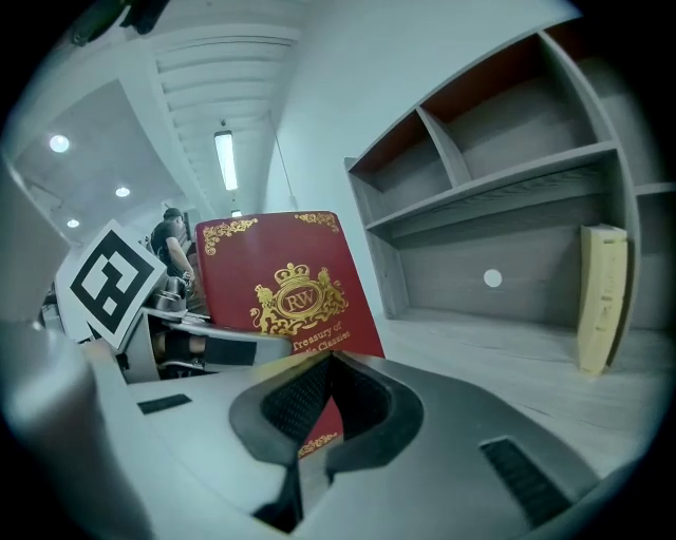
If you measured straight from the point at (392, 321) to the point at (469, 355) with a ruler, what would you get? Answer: 29.3 cm.
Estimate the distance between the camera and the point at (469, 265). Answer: 38.1 cm.
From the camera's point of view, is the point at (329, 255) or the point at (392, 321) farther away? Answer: The point at (392, 321).
